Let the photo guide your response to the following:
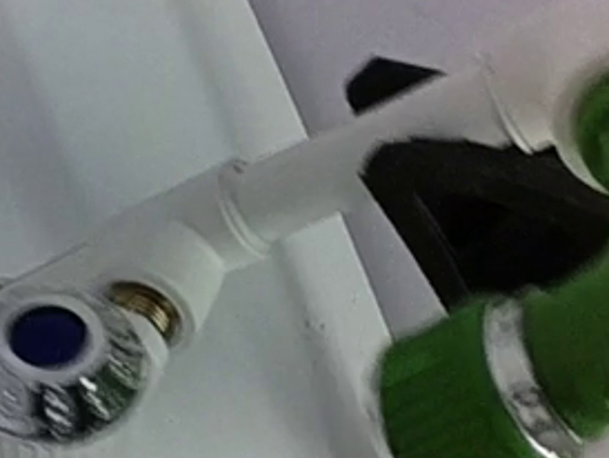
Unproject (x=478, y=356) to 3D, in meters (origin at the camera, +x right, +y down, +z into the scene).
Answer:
(0.028, 0.021, 0.119)

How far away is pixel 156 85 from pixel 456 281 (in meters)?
0.38

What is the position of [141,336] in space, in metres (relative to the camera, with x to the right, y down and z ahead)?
(-0.043, 0.029, 0.195)

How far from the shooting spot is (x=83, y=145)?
1.470ft

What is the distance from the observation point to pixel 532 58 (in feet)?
0.59

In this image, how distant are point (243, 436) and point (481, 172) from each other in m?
0.35

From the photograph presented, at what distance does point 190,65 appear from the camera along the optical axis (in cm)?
59.1

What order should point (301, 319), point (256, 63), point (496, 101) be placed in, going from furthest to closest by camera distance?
point (256, 63) > point (301, 319) > point (496, 101)

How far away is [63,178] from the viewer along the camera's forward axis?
42.2cm

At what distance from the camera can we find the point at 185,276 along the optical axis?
219 mm

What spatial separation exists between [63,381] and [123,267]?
0.06 m

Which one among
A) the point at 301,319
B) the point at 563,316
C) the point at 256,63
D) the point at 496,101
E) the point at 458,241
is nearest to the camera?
the point at 563,316

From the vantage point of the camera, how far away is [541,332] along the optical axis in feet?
0.39

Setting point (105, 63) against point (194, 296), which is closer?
point (194, 296)

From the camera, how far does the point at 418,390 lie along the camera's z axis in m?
0.12

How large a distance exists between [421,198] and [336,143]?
0.03 metres

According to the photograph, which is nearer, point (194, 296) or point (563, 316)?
point (563, 316)

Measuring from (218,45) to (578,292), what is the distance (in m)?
0.57

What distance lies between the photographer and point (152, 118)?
521mm

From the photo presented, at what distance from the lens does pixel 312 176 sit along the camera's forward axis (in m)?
0.22

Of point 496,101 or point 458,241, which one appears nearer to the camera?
point 496,101

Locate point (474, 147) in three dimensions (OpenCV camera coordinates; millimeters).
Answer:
(45, -21, 197)

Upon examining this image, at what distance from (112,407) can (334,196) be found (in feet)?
0.29
